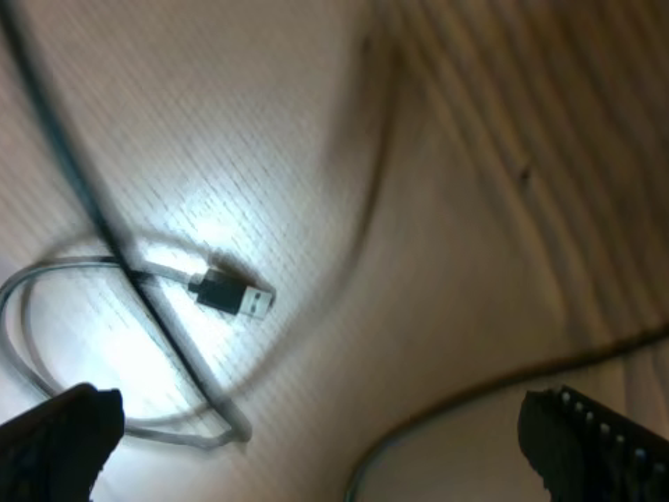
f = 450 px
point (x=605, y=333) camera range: 19.6 cm
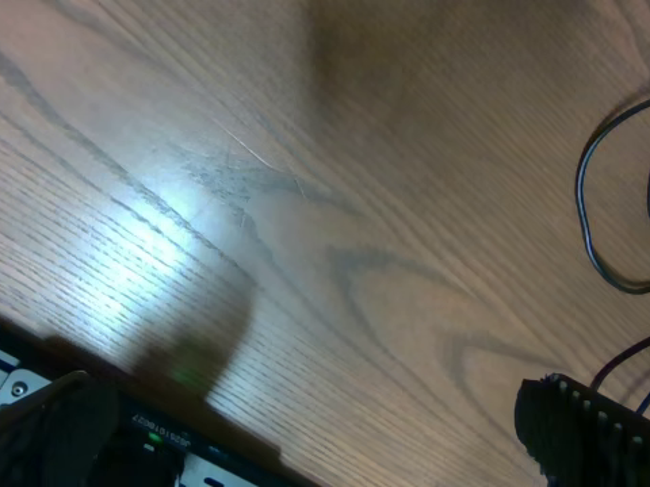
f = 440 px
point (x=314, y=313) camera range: 31.2 cm
